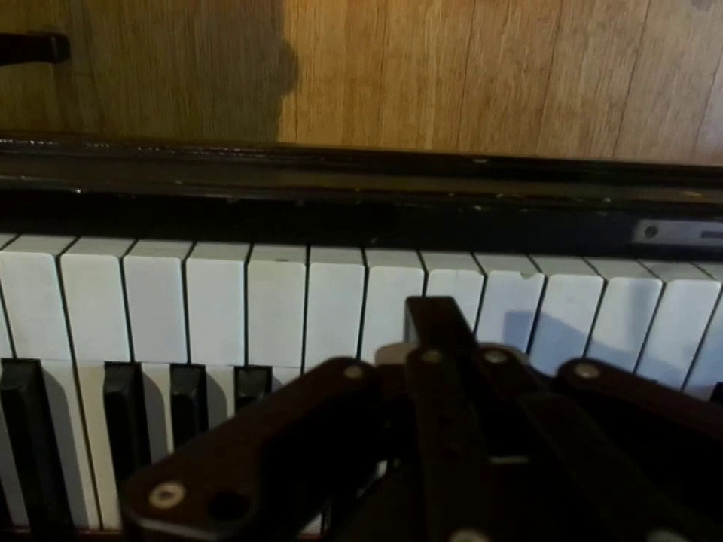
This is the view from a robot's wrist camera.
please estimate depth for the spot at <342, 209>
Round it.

About 9 in from the camera.

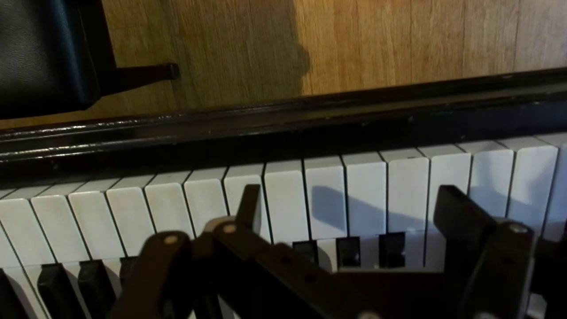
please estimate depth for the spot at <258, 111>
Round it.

About 9 in from the camera.

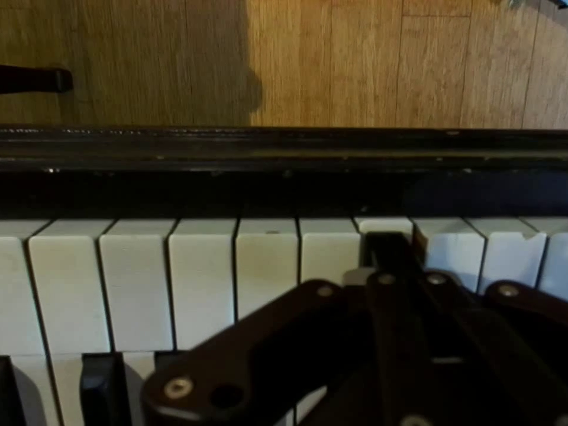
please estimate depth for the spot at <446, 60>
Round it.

About 34 in from the camera.

